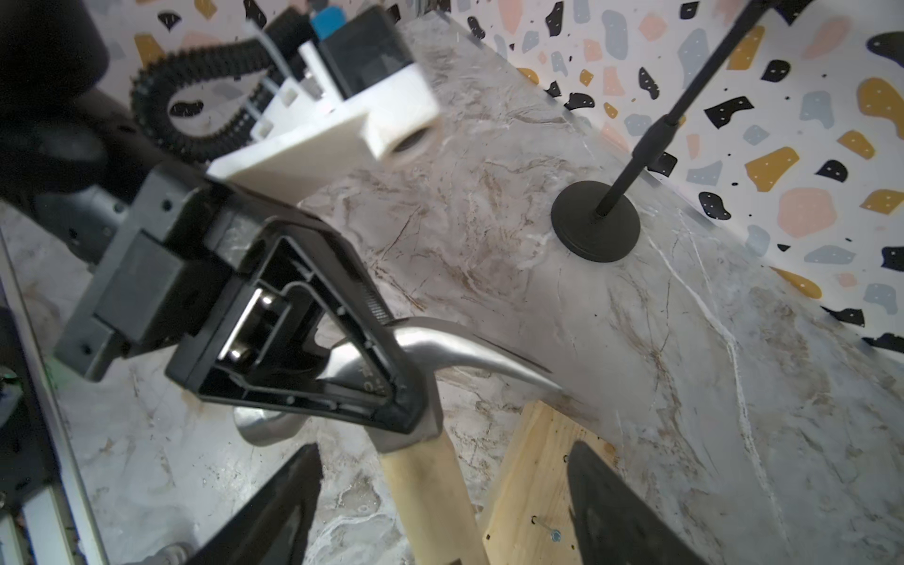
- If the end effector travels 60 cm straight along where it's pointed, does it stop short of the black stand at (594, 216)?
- Nope
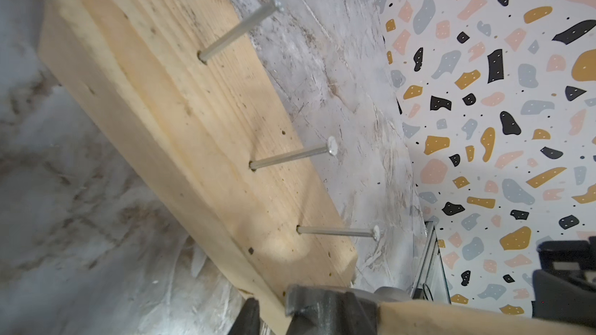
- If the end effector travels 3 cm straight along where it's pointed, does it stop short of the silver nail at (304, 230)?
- Yep
